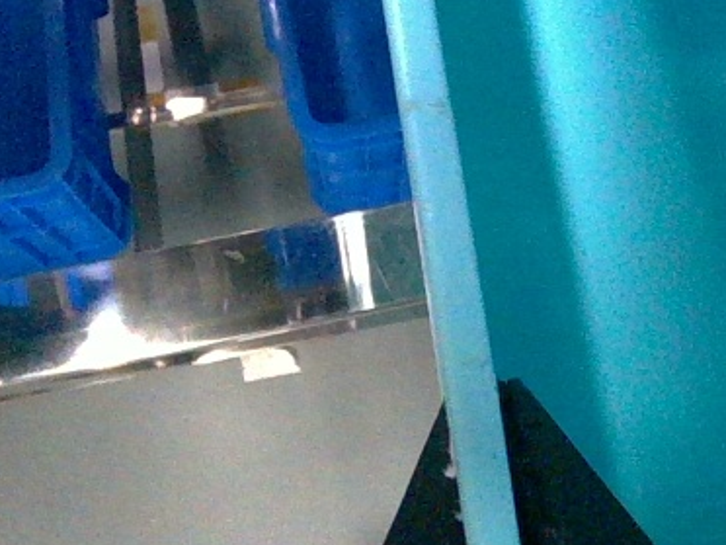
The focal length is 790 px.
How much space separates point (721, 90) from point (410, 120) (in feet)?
0.381

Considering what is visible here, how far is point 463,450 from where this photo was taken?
7.2 centimetres

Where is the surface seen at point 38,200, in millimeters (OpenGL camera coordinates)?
(-223, 50, -554)

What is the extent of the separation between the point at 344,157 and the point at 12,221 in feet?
0.795

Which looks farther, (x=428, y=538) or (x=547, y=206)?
(x=547, y=206)

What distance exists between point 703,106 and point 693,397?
6.0 centimetres

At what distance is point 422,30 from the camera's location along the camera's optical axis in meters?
0.069

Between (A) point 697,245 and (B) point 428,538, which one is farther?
(A) point 697,245

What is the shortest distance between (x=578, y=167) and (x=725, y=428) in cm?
6.1

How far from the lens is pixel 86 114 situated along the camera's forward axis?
2.018 ft

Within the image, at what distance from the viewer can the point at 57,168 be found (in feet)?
1.787

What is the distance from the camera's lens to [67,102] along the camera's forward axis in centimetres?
57.5

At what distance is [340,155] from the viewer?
22.41 inches

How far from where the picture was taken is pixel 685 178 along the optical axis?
0.157 meters

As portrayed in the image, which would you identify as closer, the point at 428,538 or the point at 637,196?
the point at 428,538

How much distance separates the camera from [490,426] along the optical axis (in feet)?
0.236

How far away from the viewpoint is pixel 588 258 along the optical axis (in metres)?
0.156

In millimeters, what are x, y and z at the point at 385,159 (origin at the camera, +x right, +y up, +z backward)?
(16, 84, -577)

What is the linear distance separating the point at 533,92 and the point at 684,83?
0.104ft

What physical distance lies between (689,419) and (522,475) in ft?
0.301

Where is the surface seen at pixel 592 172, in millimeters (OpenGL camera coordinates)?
(46, 20, -157)
